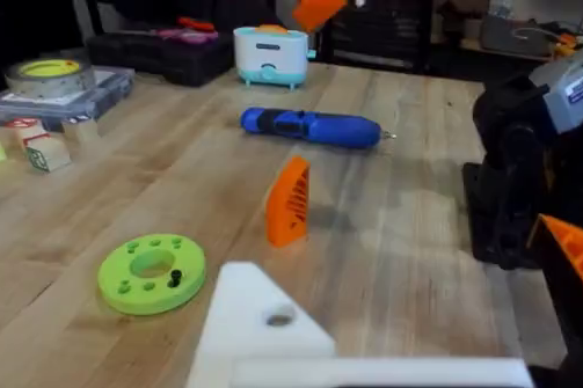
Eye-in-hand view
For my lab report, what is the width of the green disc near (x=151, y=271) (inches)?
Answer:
It's about 3.5 inches across.
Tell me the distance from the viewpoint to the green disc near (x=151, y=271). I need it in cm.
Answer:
Estimated at 38.5 centimetres.
